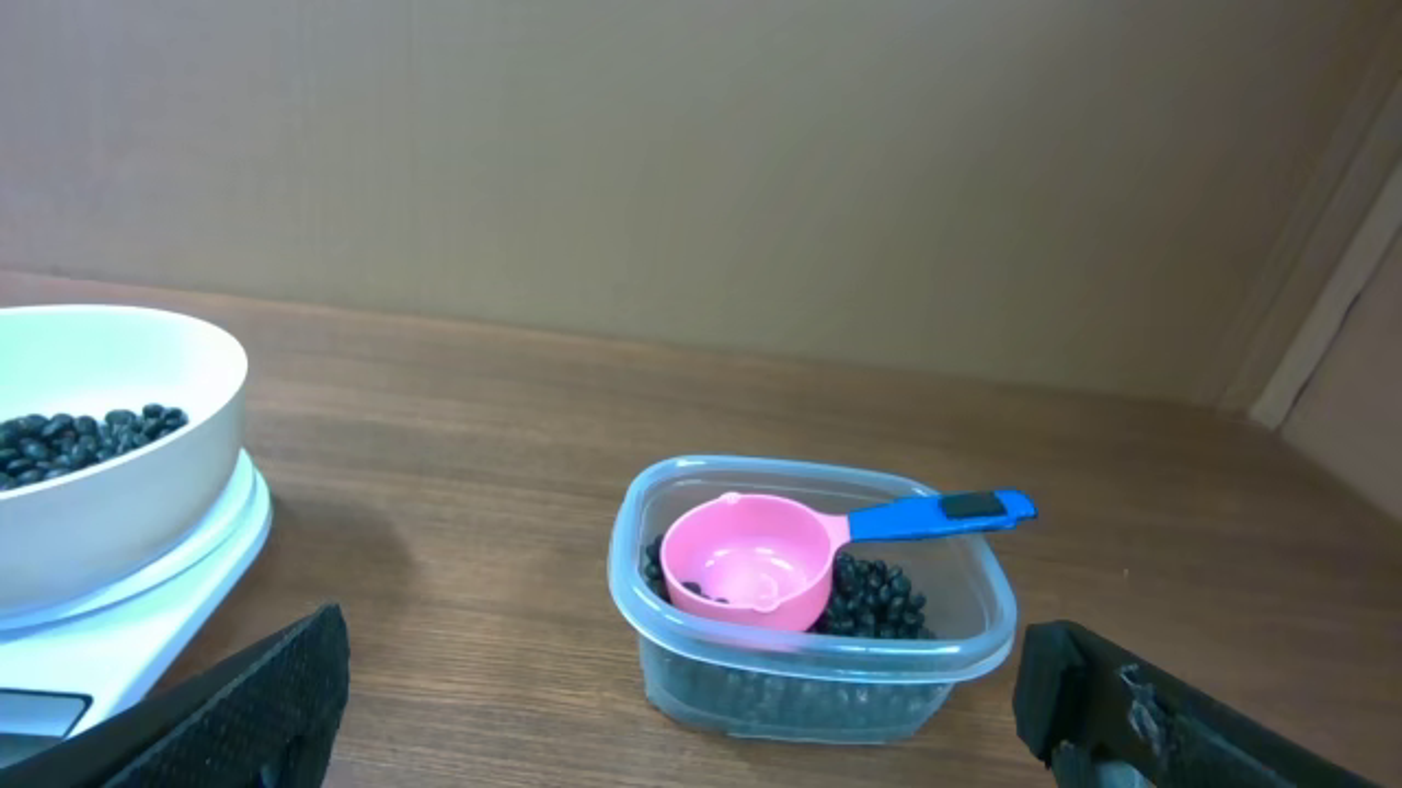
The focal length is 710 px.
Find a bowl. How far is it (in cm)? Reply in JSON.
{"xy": [95, 360], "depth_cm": 34.4}
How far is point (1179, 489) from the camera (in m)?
0.516
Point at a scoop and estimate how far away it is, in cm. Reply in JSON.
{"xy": [752, 546], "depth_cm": 32.3}
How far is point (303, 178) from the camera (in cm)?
57.3
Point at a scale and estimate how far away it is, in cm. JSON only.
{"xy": [90, 649], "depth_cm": 26.3}
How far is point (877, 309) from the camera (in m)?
0.623
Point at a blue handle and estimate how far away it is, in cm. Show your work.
Location: (943, 515)
Endpoints: (848, 524), (1032, 507)
Size in pixels = sqrt((1032 - 848)**2 + (524 - 507)**2) = 185 px
Real size ~ 7.9 cm
Distance = focal length * real size / size in pixels = 710 * 7.9 / 185 = 30.3 cm
